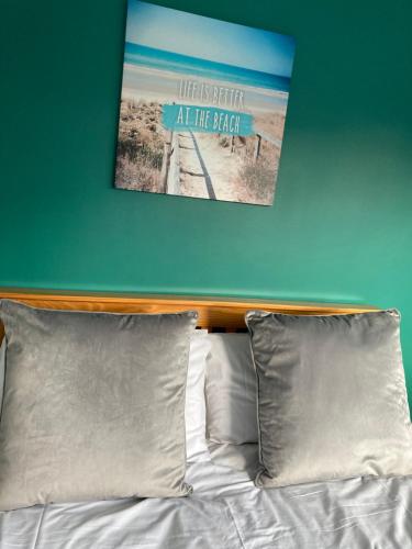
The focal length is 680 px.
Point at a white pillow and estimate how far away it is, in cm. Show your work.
Location: (197, 398)
Opposite edges: (195, 460), (198, 329)
Size in the image = sqrt((198 - 195)**2 + (460 - 329)**2) = 131 px
Real size ~ 38.0 cm
Distance from the camera = focal length * real size / size in the image = 680 * 38.0 / 131 = 197.3 cm
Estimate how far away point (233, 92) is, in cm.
210.2
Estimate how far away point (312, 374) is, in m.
1.89
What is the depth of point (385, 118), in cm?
228.5
